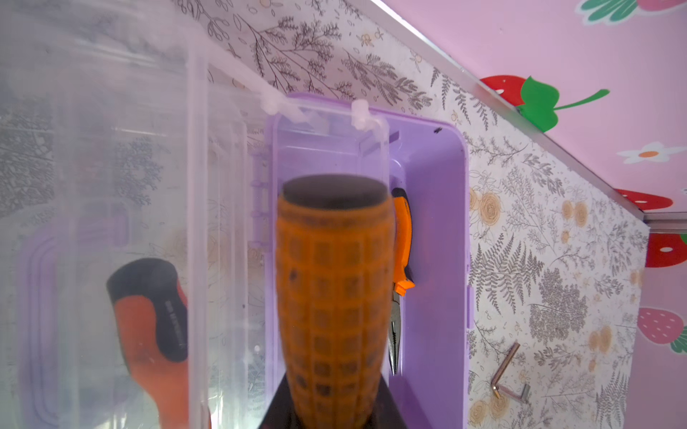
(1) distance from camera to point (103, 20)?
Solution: 16.0 cm
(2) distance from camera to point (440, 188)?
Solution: 20.2 cm
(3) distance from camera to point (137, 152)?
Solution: 16.8 cm
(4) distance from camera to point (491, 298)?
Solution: 30.8 cm
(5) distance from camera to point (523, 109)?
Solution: 34.4 cm
